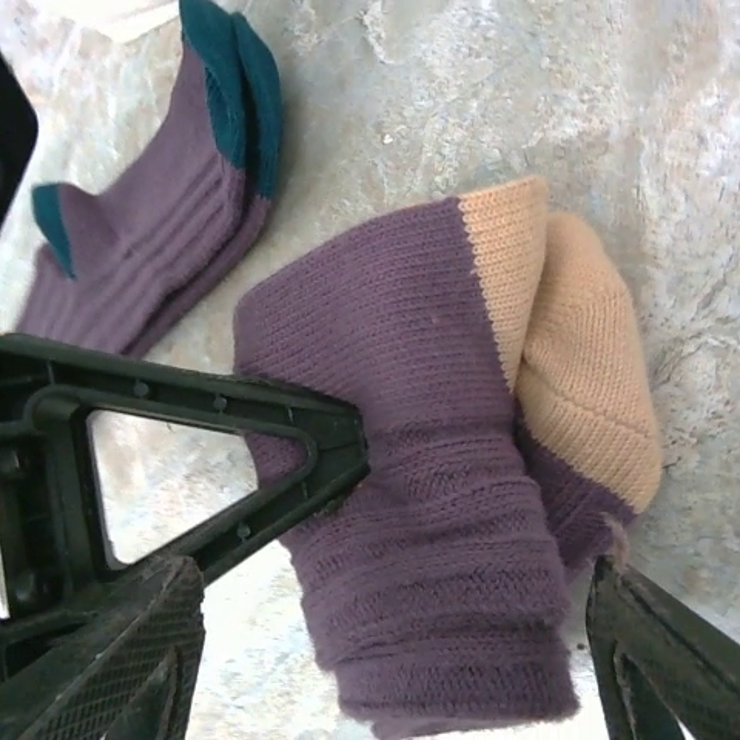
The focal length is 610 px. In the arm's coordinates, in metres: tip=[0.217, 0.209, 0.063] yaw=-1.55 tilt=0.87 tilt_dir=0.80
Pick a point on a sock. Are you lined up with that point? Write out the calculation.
Sock: at (586, 423)
Going straight down, the gripper lands at: (463, 571)
Offset right in the picture ≈ 0.017 m
Offset up in the picture ≈ 0.027 m
Picture right, in the arm's axes = (cos(yaw), sin(yaw)) = (cos(-1.55), sin(-1.55)) = (0.021, -1.000)
Picture up, in the arm's axes = (-sin(yaw), cos(yaw)) = (1.000, 0.021)
Move = offset right · picture right + offset up · picture up = 0.017 · (0.021, -1.000) + 0.027 · (1.000, 0.021) = (0.027, -0.016) m
Goal = tip + move = (0.217, 0.209) + (0.027, -0.016) = (0.244, 0.193) m
Distance to move = √(0.027² + (-0.016)²) = 0.031 m
Lined up (within 0.02 m)? 0.031 ≥ 0.02, so no
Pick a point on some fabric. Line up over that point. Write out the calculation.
Fabric: at (134, 253)
Going straight down, the gripper lands at: (463, 571)
Offset right in the picture ≈ -0.168 m
Offset up in the picture ≈ 0.102 m
Picture right, in the arm's axes = (cos(yaw), sin(yaw)) = (cos(-1.55), sin(-1.55)) = (0.021, -1.000)
Picture up, in the arm's axes = (-sin(yaw), cos(yaw)) = (1.000, 0.021)
Move = offset right · picture right + offset up · picture up = -0.168 · (0.021, -1.000) + 0.102 · (1.000, 0.021) = (0.098, 0.170) m
Goal = tip + move = (0.217, 0.209) + (0.098, 0.170) = (0.315, 0.379) m
Distance to move = √(0.098² + 0.170²) = 0.196 m
Lined up before the move (within 0.02 m)? 0.196 ≥ 0.02, so no
